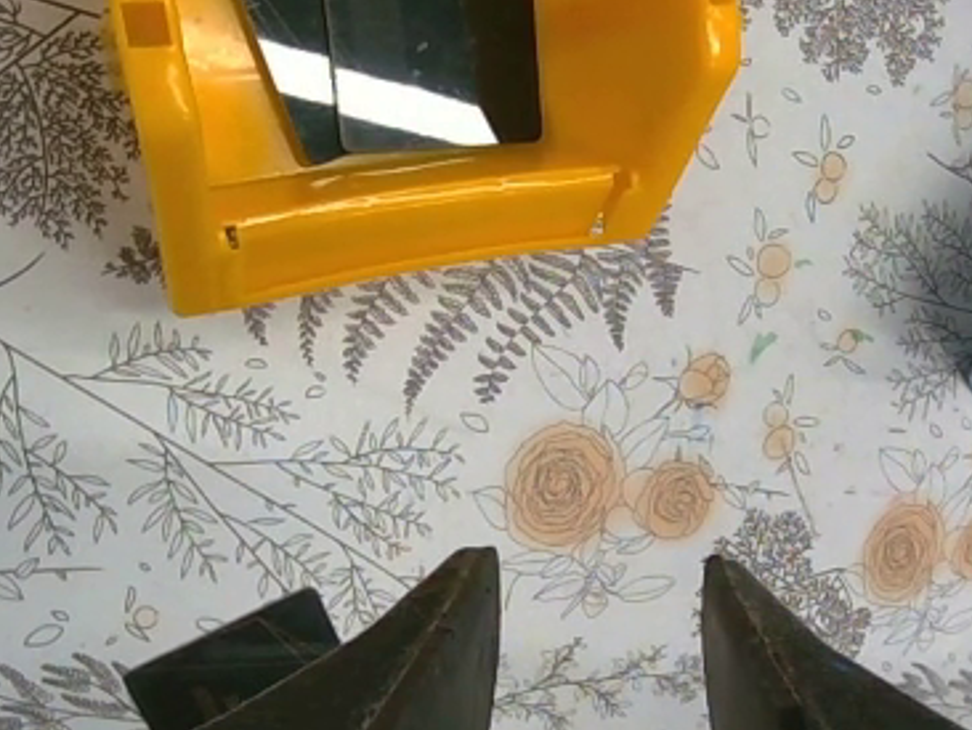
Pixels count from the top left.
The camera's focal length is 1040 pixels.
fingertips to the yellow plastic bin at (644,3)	143 mm
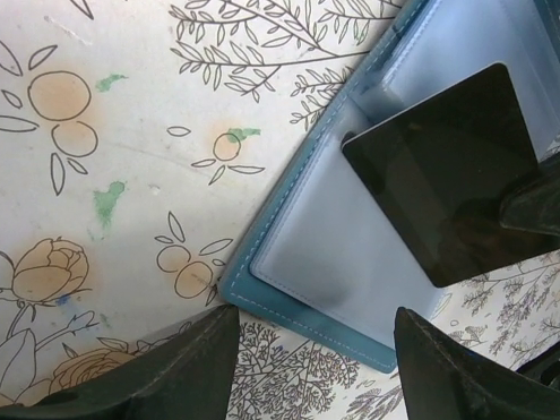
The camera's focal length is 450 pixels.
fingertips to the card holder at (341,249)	25 mm
